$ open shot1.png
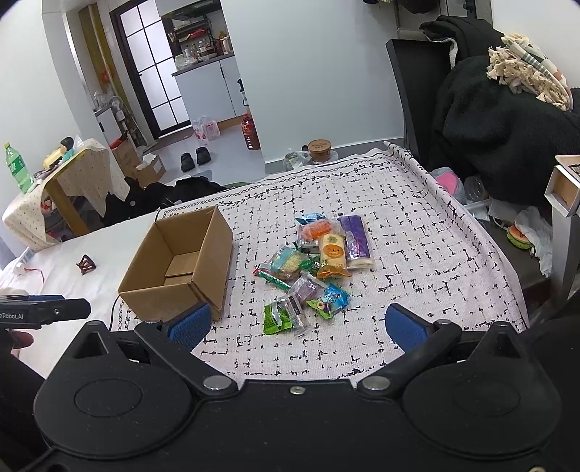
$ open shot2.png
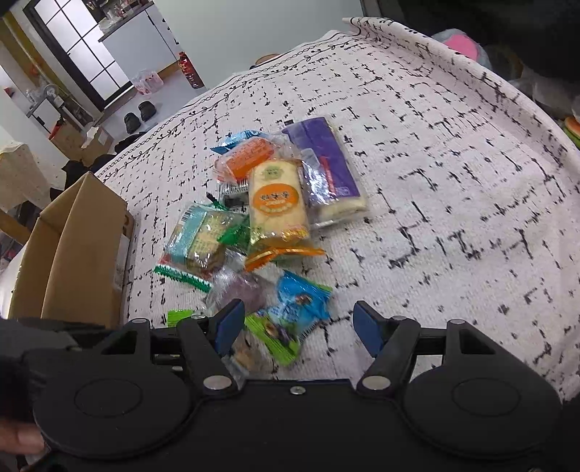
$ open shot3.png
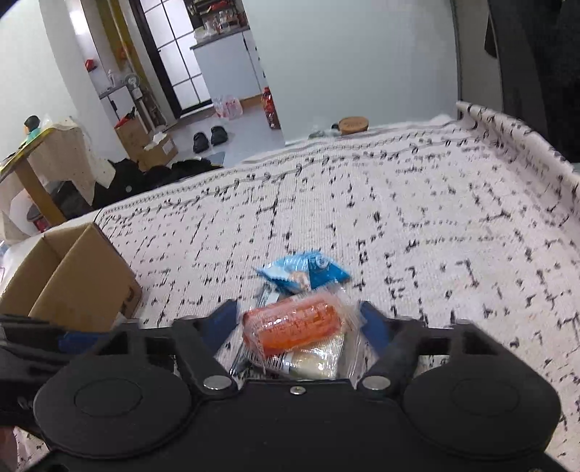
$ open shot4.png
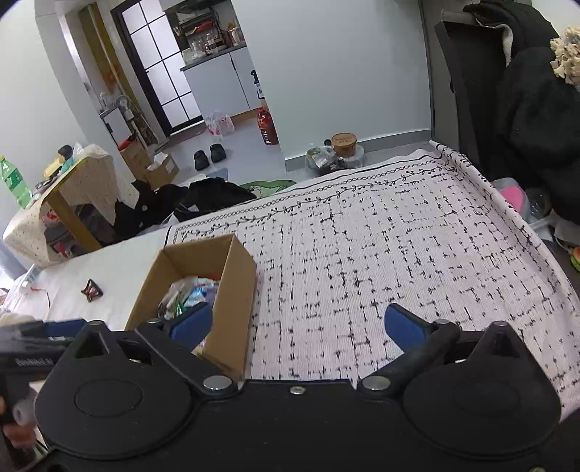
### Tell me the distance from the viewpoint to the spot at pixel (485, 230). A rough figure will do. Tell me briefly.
The spot at pixel (485, 230) sits about 37 cm away.

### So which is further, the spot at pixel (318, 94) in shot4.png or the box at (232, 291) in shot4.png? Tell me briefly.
The spot at pixel (318, 94) in shot4.png, I'd say.

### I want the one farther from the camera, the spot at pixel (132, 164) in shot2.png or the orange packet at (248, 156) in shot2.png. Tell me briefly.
The more distant is the spot at pixel (132, 164) in shot2.png.

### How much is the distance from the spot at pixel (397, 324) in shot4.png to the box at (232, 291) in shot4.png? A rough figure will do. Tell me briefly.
roughly 29 cm

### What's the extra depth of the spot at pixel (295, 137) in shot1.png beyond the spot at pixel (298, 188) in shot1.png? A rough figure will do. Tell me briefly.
Around 95 cm deeper.

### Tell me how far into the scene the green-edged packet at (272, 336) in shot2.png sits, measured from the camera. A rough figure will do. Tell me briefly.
It's 17 cm away.

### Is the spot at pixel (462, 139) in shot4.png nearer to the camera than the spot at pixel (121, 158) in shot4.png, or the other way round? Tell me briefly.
It's the spot at pixel (462, 139) in shot4.png.

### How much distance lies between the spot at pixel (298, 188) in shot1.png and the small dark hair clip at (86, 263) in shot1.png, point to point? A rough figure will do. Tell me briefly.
It comes to 67 cm.

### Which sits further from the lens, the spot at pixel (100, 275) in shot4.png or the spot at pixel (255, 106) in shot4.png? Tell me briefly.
It's the spot at pixel (255, 106) in shot4.png.

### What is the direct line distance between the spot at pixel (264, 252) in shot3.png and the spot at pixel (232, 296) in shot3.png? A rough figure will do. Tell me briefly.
Somewhere around 5 cm.

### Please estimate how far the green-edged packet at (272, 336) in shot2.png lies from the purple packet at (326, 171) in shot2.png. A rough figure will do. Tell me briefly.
Estimated: 13 cm.

